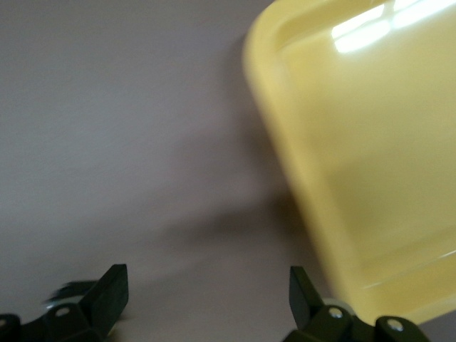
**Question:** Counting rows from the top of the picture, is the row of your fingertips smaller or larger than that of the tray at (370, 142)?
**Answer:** Larger.

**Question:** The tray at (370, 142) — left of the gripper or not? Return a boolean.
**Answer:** False

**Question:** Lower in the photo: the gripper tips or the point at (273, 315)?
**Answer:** The point at (273, 315).

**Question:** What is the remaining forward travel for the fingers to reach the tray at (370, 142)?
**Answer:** 0.065 m.

